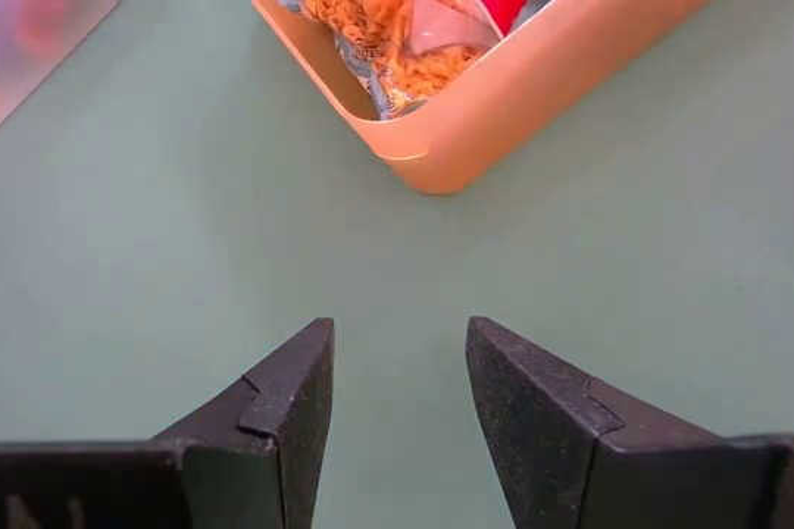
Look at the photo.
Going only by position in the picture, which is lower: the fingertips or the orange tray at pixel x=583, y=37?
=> the fingertips
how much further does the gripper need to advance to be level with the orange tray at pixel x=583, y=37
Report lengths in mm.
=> 66 millimeters
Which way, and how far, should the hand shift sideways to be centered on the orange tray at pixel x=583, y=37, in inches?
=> 2.2 inches right
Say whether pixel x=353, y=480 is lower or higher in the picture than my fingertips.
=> lower
